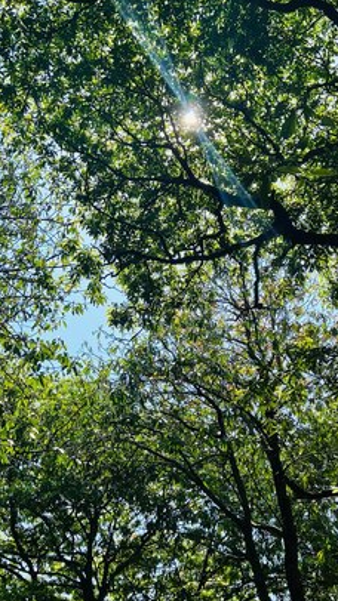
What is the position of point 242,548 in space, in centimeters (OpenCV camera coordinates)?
(138, 468, 1096)

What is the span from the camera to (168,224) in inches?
349

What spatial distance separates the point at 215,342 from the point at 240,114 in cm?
403

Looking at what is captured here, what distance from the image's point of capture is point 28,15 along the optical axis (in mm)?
7862

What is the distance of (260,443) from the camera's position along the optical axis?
1069cm

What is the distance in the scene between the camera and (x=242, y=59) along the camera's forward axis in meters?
8.06

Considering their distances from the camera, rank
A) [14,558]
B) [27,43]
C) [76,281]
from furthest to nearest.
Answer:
1. [14,558]
2. [76,281]
3. [27,43]

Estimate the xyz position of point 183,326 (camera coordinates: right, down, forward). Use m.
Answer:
(0.25, 0.47, 10.67)

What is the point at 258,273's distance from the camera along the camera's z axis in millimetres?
10660

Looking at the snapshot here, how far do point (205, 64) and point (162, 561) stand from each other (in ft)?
30.0

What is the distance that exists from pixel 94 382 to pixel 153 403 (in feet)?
6.80

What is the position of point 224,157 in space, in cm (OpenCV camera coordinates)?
(77, -196, 834)

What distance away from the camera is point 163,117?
8.61 meters

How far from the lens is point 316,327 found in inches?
420

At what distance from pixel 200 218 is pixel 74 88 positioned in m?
2.63

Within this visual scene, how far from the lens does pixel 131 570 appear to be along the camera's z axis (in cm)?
1220

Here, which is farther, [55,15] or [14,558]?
[14,558]

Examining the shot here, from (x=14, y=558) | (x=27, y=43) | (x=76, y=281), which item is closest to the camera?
(x=27, y=43)

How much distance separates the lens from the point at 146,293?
8.58 meters

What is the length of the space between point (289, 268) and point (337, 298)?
3.26 ft

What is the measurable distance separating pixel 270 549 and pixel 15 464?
16.1 ft

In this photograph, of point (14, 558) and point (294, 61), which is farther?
point (14, 558)
